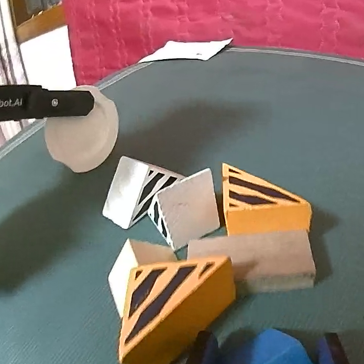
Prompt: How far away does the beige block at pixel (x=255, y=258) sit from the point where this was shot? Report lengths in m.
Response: I'd estimate 0.141 metres.

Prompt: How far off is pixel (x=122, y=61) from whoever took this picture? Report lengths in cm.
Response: The depth is 79.0 centimetres.

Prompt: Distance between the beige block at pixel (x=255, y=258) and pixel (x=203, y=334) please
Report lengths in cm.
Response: Close to 4.9 centimetres.

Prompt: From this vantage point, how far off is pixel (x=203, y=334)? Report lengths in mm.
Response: The depth is 106 millimetres.

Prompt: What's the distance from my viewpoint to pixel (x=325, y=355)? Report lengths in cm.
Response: I'd say 8.8 centimetres.

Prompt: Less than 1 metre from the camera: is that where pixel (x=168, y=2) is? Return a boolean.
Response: true

